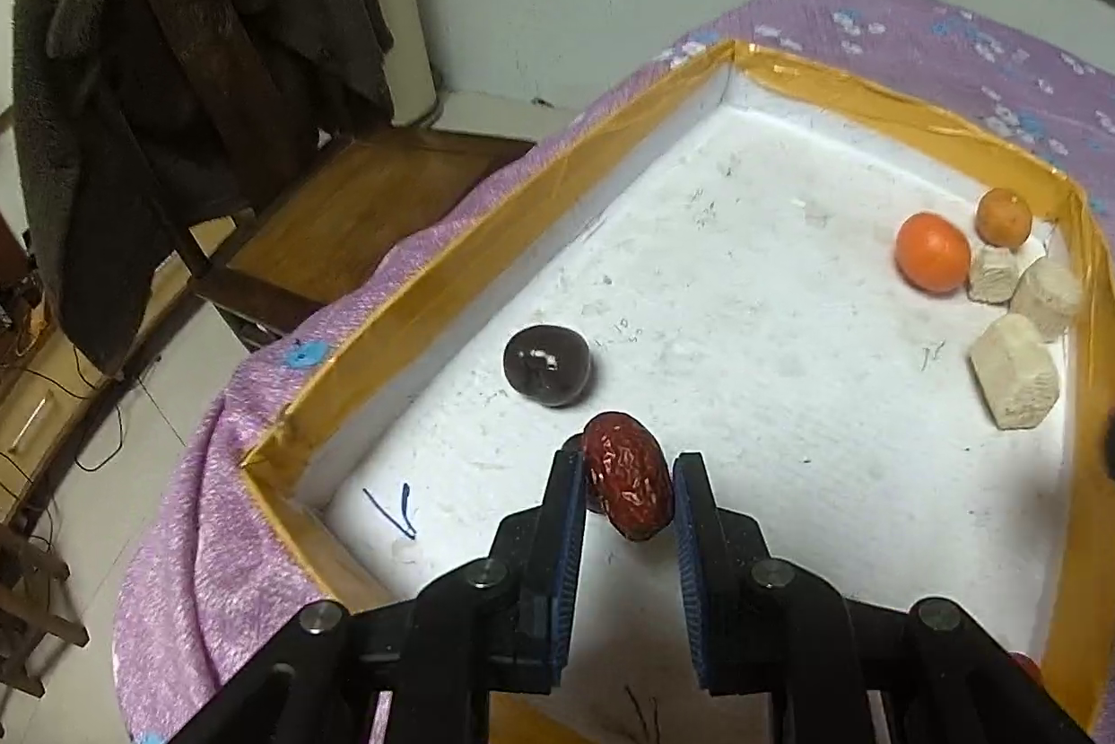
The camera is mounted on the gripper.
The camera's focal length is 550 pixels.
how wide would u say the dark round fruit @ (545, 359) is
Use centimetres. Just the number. 2.7
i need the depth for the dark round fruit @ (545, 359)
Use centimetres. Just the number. 16.3
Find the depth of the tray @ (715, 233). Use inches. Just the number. 9.0
